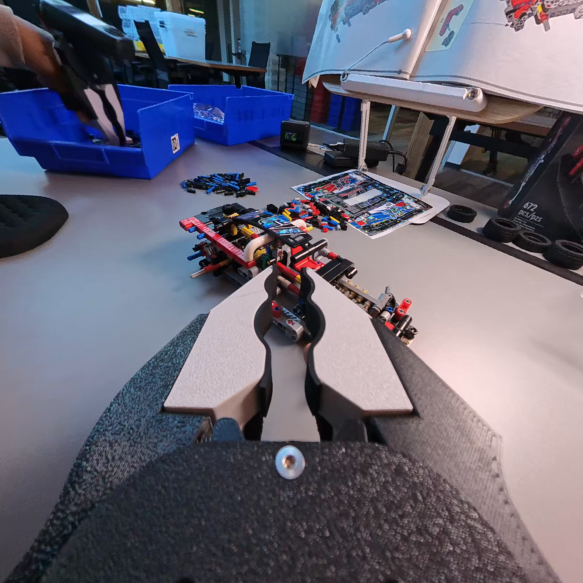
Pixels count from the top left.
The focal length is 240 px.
Prompt: What's the z-distance of point <208, 290> from the camera?
Response: 9.8 in

Prompt: If you measured from the camera, how much farther would point <169, 249> be than point <524, 387>?
Response: 3.8 in

Prompt: So how far is point <176, 257> from point <447, 545>?
Response: 11.9 in

Prompt: Measure how far point <148, 101> and point <524, 387> are from each other.
Response: 32.6 in

Prompt: is point <447, 545> behind point <142, 58> depth-wise
Yes or no?
Response: No

Prompt: Compute the depth of point <148, 101> in camera coordinates.
Response: 22.5 in

Prompt: what depth is point <176, 257> at
Response: 11.2 in

